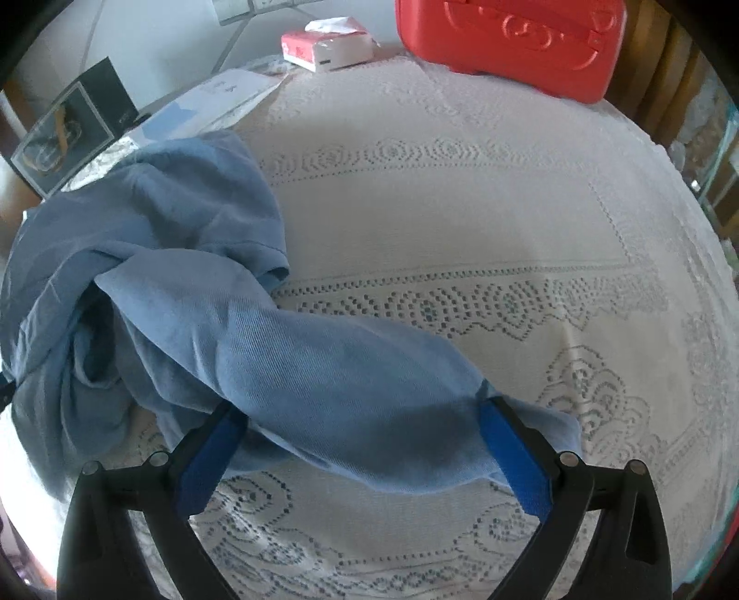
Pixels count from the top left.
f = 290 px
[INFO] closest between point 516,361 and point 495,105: Point 516,361.
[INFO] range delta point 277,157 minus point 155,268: 10.4 cm.
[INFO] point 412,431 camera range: 10.4 cm.
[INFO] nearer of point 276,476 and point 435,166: Point 276,476.
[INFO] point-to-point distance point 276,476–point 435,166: 22.1 cm.
